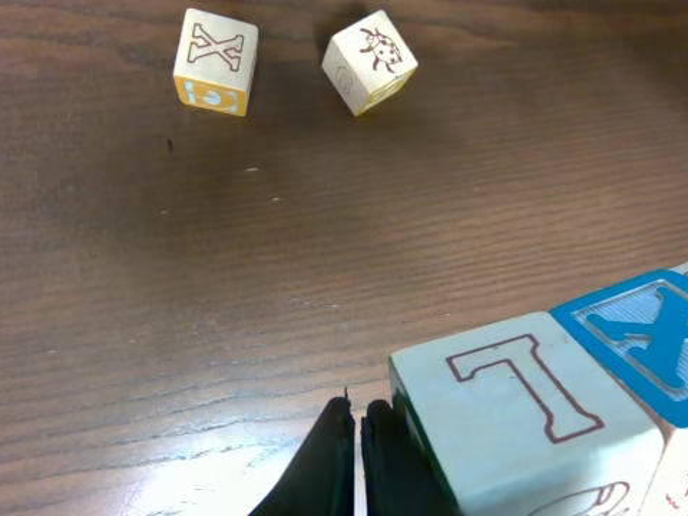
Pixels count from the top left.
In this image, the depth of the surface at (512, 207) is roughly 25.0 centimetres.
A string stretched from the surface at (512, 207) to the surface at (280, 326) would measure 13.9 centimetres.
Along the camera's viewing axis, the surface at (83, 220) is 20.4 centimetres out.
